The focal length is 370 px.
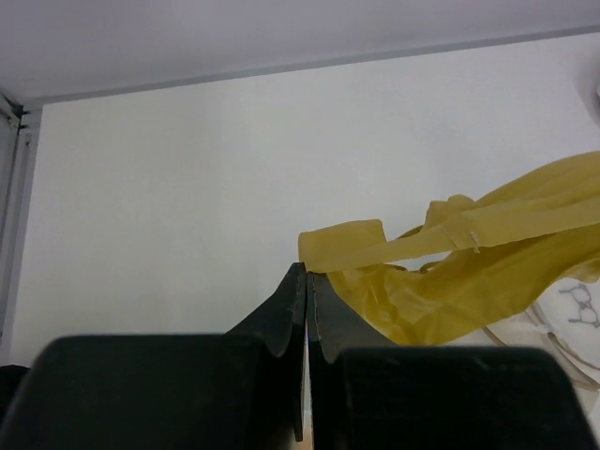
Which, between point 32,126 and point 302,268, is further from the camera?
point 32,126

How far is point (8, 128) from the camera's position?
1.975 ft

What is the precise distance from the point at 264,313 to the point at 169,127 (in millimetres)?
555

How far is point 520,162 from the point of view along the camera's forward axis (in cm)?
54.9

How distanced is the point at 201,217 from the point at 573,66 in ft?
2.22

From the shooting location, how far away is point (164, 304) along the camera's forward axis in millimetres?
466

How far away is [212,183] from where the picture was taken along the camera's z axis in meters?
0.54

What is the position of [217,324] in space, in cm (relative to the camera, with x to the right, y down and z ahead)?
(-11.0, 12.4, 45.6)

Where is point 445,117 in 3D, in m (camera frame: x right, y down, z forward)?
(0.226, -0.173, 0.584)

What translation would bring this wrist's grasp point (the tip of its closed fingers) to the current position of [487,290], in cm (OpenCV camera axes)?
(8.5, 1.1, 2.1)

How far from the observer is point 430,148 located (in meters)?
0.56

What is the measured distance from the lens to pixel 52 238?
1.650ft

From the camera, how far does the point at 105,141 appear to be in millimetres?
568

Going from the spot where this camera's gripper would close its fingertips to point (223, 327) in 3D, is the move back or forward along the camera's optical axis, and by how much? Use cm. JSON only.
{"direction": "forward", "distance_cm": 30.5}

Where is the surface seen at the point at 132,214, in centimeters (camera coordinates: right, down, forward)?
(-24.4, -1.6, 51.7)

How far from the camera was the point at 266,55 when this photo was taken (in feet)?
2.03

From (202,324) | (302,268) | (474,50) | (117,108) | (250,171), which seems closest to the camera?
(302,268)

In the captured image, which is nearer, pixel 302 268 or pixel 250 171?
pixel 302 268

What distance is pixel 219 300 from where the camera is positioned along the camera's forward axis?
1.535 ft

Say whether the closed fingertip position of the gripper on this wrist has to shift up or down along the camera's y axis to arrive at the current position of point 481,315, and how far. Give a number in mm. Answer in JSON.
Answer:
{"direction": "down", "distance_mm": 24}

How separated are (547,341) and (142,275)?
513 mm

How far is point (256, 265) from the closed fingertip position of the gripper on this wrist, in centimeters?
34.5

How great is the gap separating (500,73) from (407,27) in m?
0.18

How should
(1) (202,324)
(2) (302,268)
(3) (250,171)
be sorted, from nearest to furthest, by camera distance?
1. (2) (302,268)
2. (1) (202,324)
3. (3) (250,171)

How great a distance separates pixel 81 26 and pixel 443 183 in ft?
1.87

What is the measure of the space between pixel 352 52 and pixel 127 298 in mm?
535
